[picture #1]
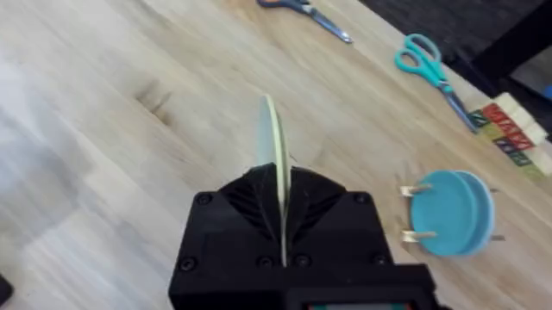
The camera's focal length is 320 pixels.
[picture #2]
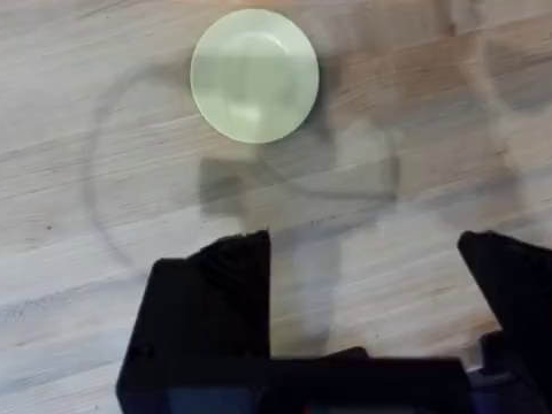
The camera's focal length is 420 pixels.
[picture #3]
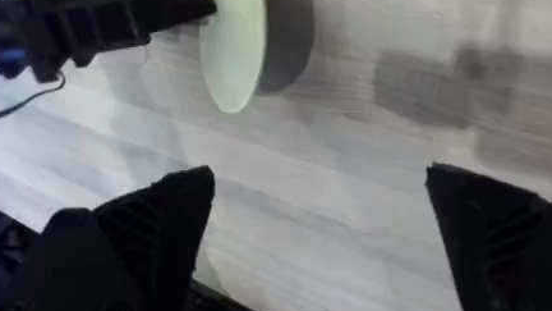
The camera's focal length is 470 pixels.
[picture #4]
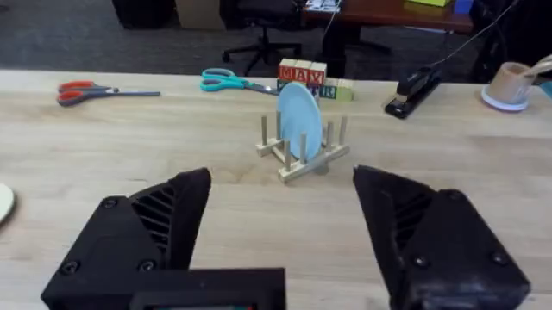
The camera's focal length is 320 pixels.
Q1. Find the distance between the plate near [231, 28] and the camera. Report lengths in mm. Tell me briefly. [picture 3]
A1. 344 millimetres.

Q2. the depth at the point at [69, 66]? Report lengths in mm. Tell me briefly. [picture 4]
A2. It's roughly 2691 millimetres from the lens.

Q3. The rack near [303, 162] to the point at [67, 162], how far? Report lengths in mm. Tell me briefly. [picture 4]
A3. Roughly 373 millimetres.

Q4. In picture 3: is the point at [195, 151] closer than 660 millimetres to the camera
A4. Yes

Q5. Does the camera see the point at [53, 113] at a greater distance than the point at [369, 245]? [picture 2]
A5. No

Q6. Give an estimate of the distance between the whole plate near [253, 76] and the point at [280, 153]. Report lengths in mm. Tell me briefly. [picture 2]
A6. About 74 millimetres.

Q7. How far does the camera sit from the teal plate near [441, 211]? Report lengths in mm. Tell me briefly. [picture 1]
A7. Approximately 427 millimetres.

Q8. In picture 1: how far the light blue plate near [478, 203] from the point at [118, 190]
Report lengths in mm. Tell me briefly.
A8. Approximately 488 millimetres.

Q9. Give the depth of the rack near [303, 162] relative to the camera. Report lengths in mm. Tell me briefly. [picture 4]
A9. 469 millimetres or so.

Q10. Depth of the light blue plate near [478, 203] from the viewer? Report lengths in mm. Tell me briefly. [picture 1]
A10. Approximately 392 millimetres.

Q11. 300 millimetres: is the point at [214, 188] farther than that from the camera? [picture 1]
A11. Yes

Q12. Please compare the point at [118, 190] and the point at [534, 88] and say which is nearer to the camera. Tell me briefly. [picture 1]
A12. The closer one is the point at [118, 190].

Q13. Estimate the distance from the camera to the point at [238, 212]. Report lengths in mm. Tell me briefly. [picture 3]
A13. The camera is 453 millimetres from the point at [238, 212].

